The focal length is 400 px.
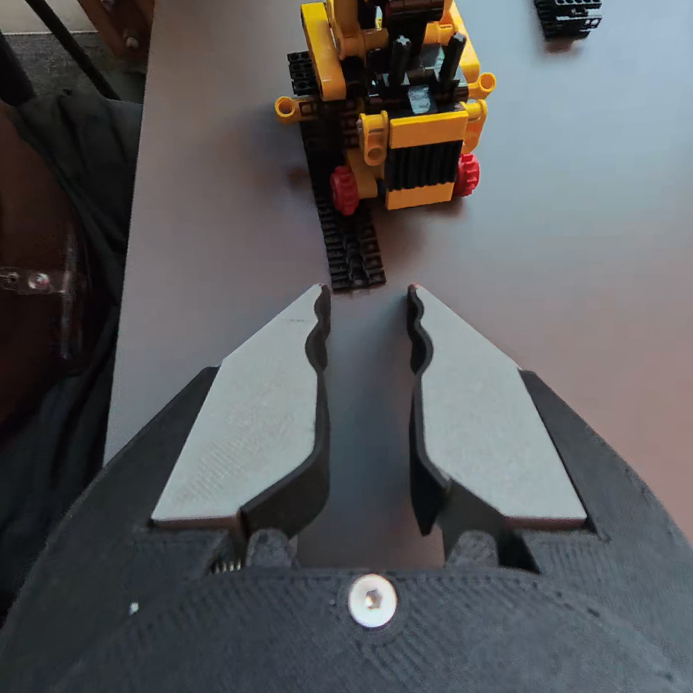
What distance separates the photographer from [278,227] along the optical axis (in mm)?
162

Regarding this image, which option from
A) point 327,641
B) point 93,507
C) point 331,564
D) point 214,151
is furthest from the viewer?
point 214,151

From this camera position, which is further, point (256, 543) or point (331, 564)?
point (331, 564)

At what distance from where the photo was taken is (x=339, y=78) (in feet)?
0.419

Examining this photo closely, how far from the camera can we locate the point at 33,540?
0.269 meters

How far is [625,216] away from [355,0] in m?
0.131

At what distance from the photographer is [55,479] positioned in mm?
276

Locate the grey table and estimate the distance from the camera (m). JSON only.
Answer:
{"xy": [615, 263], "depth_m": 0.153}

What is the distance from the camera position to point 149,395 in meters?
0.151

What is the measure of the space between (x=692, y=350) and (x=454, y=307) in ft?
0.304

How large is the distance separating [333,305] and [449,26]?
0.103 meters

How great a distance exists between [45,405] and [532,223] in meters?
0.317

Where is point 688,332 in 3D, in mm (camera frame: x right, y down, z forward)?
(134, -6, 146)

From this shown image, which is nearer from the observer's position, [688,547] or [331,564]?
[688,547]

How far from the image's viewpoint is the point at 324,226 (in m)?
0.160

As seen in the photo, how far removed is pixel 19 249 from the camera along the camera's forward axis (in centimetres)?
23.5

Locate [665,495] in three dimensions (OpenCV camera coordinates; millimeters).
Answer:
(113, 51, 136)

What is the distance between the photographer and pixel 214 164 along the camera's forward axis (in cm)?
16.8
